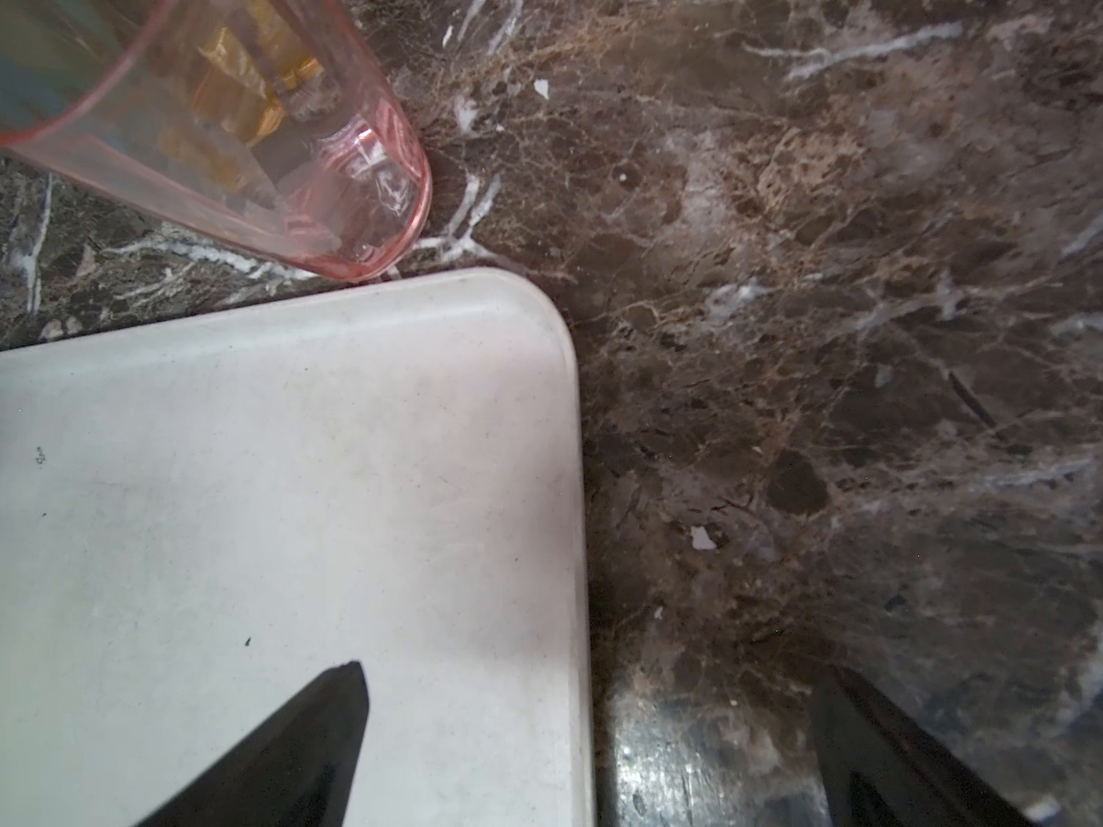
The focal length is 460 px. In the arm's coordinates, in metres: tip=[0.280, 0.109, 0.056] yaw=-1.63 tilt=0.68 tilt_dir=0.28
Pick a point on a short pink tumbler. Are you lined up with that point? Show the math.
Short pink tumbler: pixel (216, 110)
Where the gripper would land, going straight down: (627, 634)
Error right in the picture ≈ -0.075 m
Error up in the picture ≈ 0.113 m
Picture right, in the arm's axes = (cos(yaw), sin(yaw)) = (cos(-1.63), sin(-1.63)) = (-0.059, -0.998)
Picture up, in the arm's axes = (-sin(yaw), cos(yaw)) = (0.998, -0.059)
Move = error right · picture right + error up · picture up = -0.075 · (-0.059, -0.998) + 0.113 · (0.998, -0.059) = (0.117, 0.068) m
Goal = tip + move = (0.280, 0.109) + (0.117, 0.068) = (0.397, 0.177) m
Length of the move = √(0.117² + 0.068²) = 0.135 m
Lined up (within 0.02 m)? 0.135 ≥ 0.02, so no
